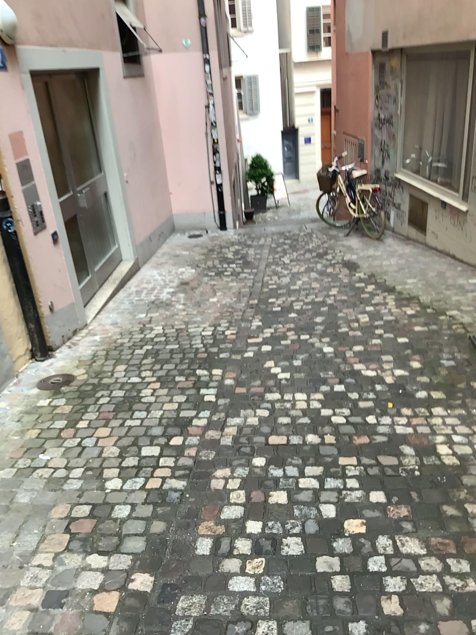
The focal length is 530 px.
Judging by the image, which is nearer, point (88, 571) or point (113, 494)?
point (88, 571)

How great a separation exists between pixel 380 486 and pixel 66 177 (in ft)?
12.4

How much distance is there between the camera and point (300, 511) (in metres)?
2.29

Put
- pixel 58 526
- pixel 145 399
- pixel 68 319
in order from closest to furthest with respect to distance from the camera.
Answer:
pixel 58 526 < pixel 145 399 < pixel 68 319

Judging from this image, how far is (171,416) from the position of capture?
3.19 m

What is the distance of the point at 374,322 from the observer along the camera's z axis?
4.44m

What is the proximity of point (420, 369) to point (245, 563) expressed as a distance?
2021 mm

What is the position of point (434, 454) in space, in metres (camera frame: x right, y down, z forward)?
(0.98, 0.68, 2.65)

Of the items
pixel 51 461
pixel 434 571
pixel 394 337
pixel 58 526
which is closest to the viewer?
pixel 434 571

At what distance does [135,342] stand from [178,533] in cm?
243

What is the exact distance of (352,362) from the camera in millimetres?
3772

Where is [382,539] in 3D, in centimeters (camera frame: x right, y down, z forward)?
(57, 87, 210)

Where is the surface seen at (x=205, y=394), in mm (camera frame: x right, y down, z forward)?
(-210, 501, 3460)

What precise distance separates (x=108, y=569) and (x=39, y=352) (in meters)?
2.43

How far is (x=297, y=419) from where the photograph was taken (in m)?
3.08

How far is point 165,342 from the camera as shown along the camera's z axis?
4412mm

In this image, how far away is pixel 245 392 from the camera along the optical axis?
3454 millimetres

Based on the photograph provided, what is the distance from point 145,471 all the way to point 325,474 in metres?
0.88

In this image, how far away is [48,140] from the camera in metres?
4.45

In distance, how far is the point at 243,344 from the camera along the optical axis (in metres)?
4.25

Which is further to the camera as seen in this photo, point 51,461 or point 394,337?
point 394,337

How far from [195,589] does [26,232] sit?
2957 millimetres

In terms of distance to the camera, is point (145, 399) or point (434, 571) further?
point (145, 399)
